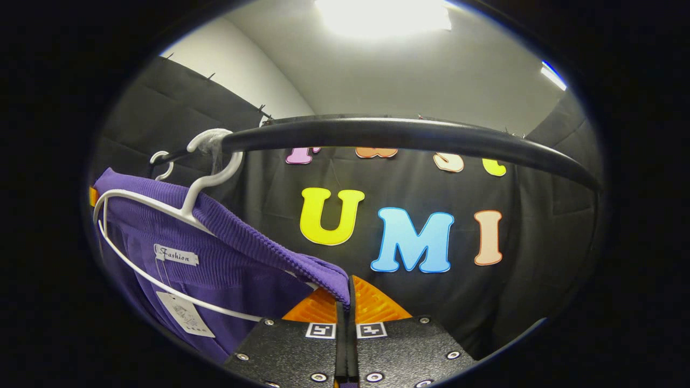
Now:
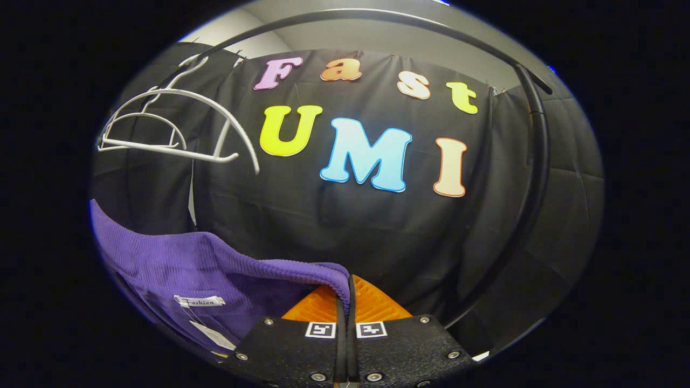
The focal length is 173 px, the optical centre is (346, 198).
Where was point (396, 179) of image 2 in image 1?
[442, 261]
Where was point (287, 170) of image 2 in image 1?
[333, 259]
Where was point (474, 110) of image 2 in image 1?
[503, 170]
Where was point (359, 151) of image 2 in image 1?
[407, 241]
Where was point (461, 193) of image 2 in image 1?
[499, 259]
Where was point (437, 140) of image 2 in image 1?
[476, 215]
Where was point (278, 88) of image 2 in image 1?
[313, 163]
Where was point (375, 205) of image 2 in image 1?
[423, 286]
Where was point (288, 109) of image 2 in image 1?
[327, 192]
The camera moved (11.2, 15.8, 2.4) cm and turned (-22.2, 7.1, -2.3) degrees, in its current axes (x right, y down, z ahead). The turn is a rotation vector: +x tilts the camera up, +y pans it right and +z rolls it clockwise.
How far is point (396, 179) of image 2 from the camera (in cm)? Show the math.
Same point in image 1: (442, 261)
Lens distortion: too large to triangulate
Depth by eye ≈ 73.9 cm
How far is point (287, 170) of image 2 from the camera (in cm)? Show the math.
Same point in image 1: (333, 259)
Lens distortion: too large to triangulate
Depth by eye ≈ 75.0 cm
